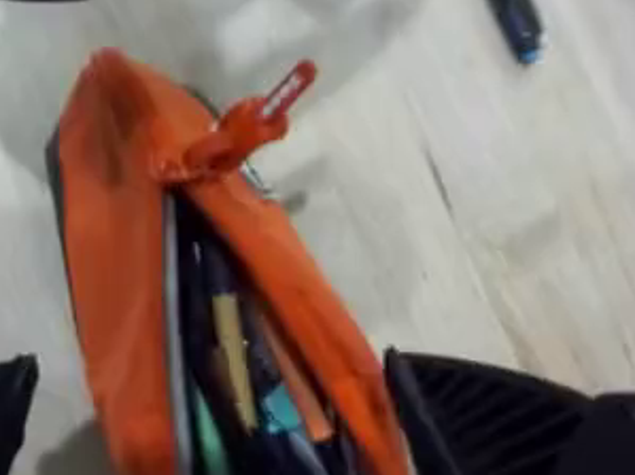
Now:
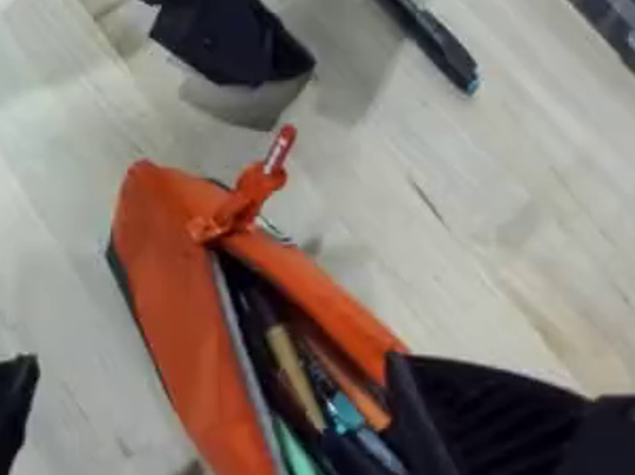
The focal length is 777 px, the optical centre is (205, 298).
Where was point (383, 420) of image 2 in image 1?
[324, 429]
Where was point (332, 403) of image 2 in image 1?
[269, 397]
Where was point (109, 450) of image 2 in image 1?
hidden
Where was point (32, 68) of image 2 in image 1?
out of view
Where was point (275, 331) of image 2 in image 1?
[223, 299]
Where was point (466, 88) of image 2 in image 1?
[521, 56]
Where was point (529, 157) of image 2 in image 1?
[569, 159]
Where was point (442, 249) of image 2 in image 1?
[441, 242]
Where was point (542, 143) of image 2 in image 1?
[588, 145]
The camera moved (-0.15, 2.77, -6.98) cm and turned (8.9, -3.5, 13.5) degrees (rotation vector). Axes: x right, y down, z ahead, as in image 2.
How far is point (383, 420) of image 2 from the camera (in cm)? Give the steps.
In image 1: (324, 429)
Lens distortion: small
Corrected for the turn = (324, 429) rotated by (-8.9, 3.5, -13.5) degrees = (421, 520)
Parallax in y = 520 - 420 = 100 px
Pixels from centre = 520 - 298 = 222 px
Depth = (focal length * move down - pixels from centre * move ahead) / parallax = (777 * 2.77 - 222 * (-6.98)) / 100 = (2152.29 - (-1549.56)) / 100 = 3701.85 / 100 = 37.0 cm
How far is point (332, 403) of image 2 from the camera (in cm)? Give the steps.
In image 1: (269, 397)
Lens distortion: small
Corrected for the turn = (269, 397) rotated by (-8.9, 3.5, -13.5) degrees = (356, 499)
Parallax in y = 499 - 403 = 96 px
Pixels from centre = 499 - 298 = 201 px
Depth = (focal length * move down - pixels from centre * move ahead) / parallax = (777 * 2.77 - 201 * (-6.98)) / 96 = (2152.29 - (-1402.98)) / 96 = 3555.27 / 96 = 37.0 cm
